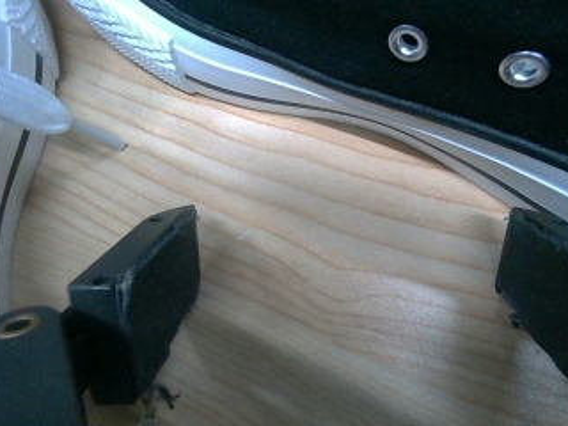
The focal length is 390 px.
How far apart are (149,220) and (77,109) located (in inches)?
3.08

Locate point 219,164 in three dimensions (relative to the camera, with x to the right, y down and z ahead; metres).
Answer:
(-0.020, -0.016, 0.125)

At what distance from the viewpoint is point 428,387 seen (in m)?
0.097

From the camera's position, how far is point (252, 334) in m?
0.107

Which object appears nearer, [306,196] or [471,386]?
[471,386]

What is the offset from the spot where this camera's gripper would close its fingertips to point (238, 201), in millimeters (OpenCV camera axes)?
(-30, -10, 8)

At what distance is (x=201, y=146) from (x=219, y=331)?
0.059 m

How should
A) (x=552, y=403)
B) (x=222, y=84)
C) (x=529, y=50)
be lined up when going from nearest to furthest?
(x=529, y=50) < (x=552, y=403) < (x=222, y=84)

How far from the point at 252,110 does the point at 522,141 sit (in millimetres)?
83

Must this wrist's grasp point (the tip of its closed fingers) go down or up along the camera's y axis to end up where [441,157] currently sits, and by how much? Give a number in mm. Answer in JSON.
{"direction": "up", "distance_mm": 23}

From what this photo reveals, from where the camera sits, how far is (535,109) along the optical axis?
2.97 inches

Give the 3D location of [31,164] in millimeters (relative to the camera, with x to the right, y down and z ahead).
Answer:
(-79, -15, 126)

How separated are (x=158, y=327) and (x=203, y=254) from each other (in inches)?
1.64

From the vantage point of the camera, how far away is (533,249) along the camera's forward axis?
0.075m

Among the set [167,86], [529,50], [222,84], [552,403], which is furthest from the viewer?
[167,86]

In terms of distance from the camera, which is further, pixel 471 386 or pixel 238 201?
pixel 238 201

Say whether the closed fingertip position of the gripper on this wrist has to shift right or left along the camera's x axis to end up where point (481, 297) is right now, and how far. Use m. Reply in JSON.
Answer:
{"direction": "right", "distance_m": 0.038}

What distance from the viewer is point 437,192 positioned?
11.4cm

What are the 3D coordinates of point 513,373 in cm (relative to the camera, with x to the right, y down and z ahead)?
(5.9, 4.2, 9.5)

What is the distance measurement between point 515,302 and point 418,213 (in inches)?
1.52

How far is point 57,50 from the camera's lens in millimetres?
154

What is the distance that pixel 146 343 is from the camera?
0.070 m

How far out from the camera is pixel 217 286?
0.112 m

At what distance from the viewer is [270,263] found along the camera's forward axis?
0.365 ft

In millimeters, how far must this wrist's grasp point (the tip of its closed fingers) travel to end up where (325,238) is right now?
4

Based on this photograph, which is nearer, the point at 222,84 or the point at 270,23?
the point at 270,23

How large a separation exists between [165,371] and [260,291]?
1.29 inches
